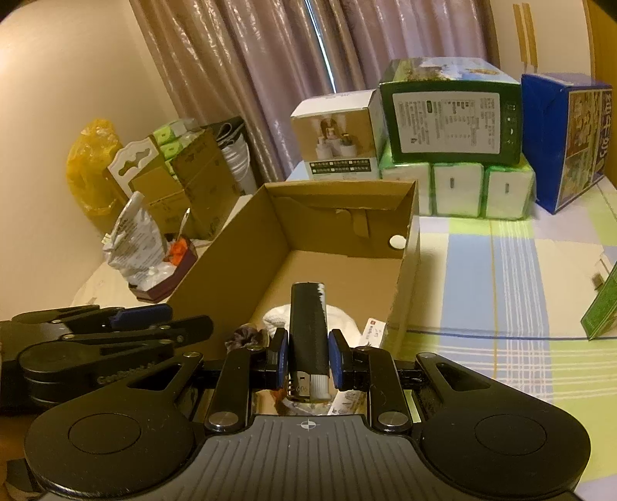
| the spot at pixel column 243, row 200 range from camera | 140.7 cm |
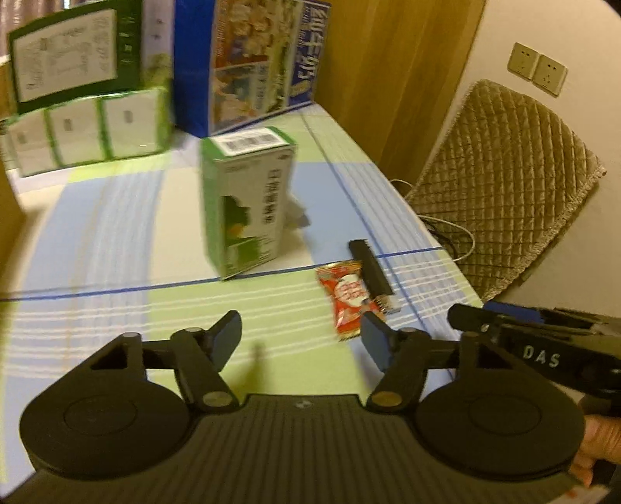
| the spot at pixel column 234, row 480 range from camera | 3.7 cm |
